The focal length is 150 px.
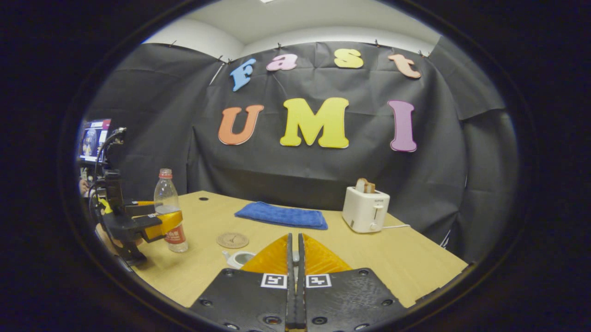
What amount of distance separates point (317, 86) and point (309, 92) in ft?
0.216

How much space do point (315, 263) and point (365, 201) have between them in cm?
43.9

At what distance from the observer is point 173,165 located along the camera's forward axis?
753mm

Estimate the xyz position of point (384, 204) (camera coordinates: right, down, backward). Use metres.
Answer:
(0.307, 0.139, -0.441)

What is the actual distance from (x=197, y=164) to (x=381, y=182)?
117.0 centimetres

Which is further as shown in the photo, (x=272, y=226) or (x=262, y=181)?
(x=262, y=181)

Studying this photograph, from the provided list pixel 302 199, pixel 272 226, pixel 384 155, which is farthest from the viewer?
pixel 302 199

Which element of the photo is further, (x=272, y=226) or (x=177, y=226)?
(x=272, y=226)

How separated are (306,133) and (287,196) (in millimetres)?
390

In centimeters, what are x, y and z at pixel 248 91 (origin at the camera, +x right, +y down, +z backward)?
(-34.9, -63.1, -89.5)

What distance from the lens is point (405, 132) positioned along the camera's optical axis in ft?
1.849

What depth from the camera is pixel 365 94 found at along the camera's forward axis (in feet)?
2.167

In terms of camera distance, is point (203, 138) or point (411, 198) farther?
point (203, 138)

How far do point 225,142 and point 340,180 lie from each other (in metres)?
0.745

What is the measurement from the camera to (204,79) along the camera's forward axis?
929 mm

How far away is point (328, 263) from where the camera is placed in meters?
0.083

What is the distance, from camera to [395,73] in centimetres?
57.3

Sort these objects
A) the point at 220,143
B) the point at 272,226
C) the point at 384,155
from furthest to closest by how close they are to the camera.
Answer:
the point at 220,143 → the point at 384,155 → the point at 272,226

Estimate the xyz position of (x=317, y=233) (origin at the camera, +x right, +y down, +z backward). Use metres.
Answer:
(0.074, 0.260, -0.484)

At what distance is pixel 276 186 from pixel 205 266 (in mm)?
591

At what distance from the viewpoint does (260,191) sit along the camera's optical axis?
0.799 metres

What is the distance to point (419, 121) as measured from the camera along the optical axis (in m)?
0.528

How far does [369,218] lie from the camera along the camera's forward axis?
45.6cm
